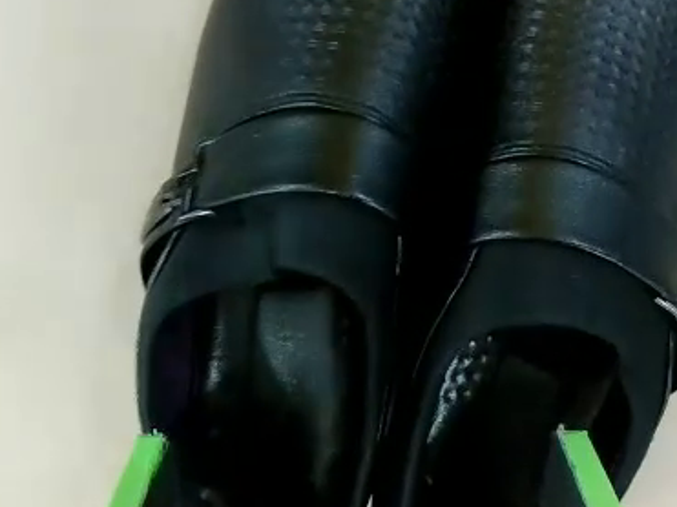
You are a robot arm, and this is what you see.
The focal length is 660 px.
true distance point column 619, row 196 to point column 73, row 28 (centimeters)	21.1
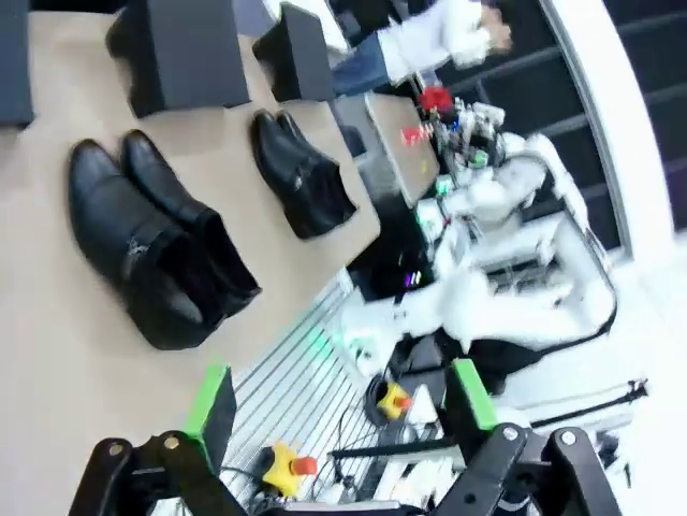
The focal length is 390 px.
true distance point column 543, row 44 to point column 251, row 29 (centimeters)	387.8
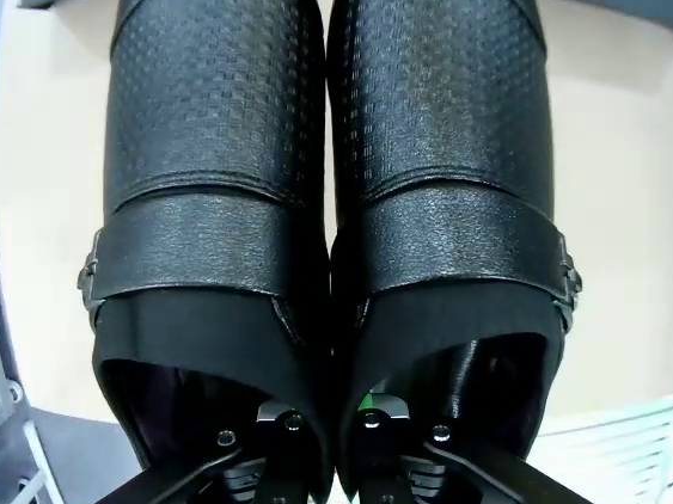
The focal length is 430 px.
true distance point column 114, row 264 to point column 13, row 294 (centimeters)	36.8
